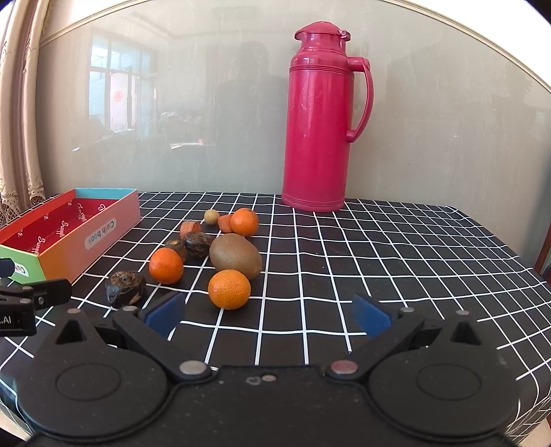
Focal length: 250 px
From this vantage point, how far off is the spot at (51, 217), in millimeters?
343 millimeters
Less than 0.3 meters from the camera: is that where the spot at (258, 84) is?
no
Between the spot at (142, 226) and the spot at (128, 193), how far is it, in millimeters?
65 millimeters
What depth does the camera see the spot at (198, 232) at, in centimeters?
33.8 centimeters
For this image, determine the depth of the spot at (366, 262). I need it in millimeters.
331 millimeters
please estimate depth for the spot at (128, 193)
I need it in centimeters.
40.2 centimeters
